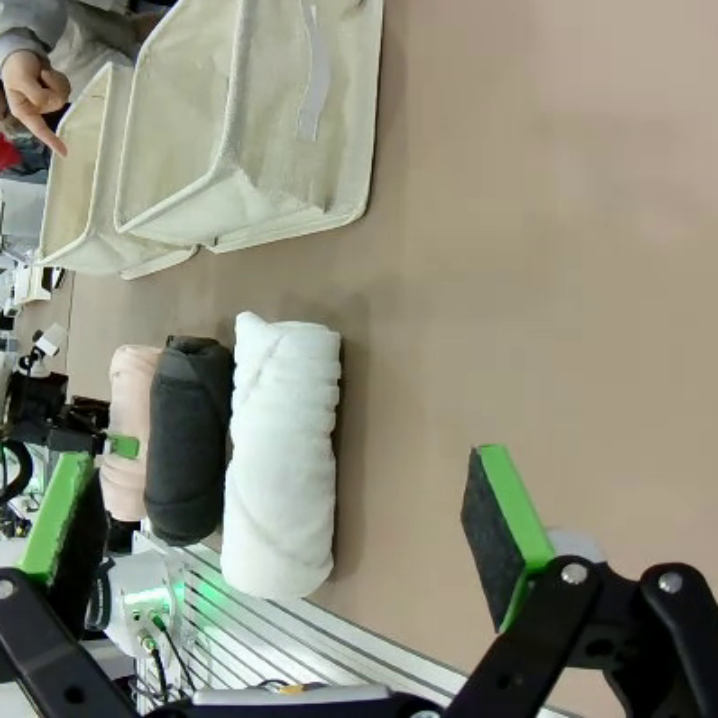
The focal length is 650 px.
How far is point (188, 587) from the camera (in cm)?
99.9
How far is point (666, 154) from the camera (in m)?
0.301
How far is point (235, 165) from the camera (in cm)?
44.5
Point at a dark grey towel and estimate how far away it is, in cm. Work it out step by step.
Pixel: (192, 388)
Edges: (182, 544), (194, 337)
Apparent size = sqrt((194 - 182)**2 + (544 - 337)**2) = 207 px
Real size ~ 21.0 cm
Depth = focal length * real size / apparent size = 650 * 21.0 / 207 = 65.9 cm
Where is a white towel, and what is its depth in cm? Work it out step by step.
Pixel: (287, 370)
Edges: (276, 598), (286, 324)
Apparent size = sqrt((286 - 276)**2 + (598 - 324)**2) = 274 px
Real size ~ 20.6 cm
Depth = focal length * real size / apparent size = 650 * 20.6 / 274 = 48.9 cm
